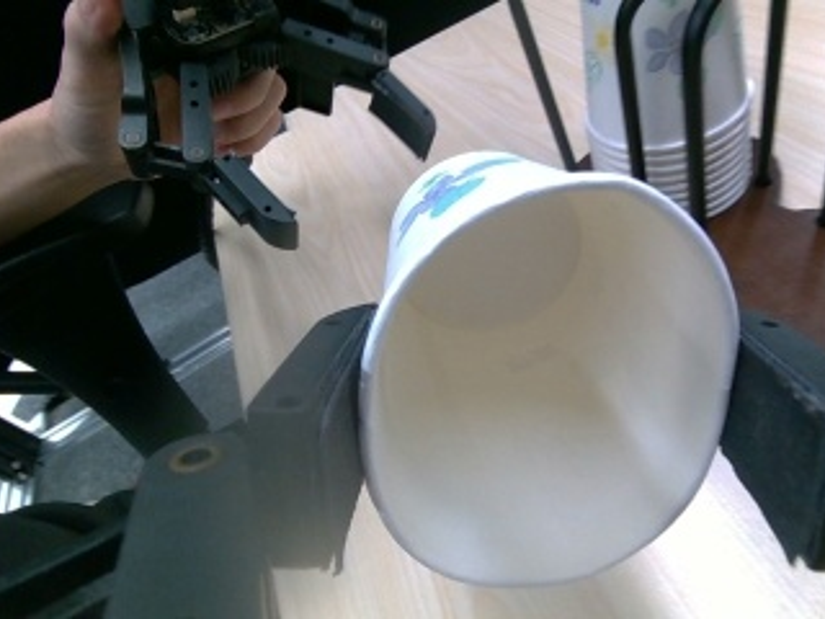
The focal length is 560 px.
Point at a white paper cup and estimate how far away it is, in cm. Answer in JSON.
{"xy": [553, 341], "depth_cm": 14.5}
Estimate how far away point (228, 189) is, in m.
0.215
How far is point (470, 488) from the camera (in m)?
0.097
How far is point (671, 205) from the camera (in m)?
0.078
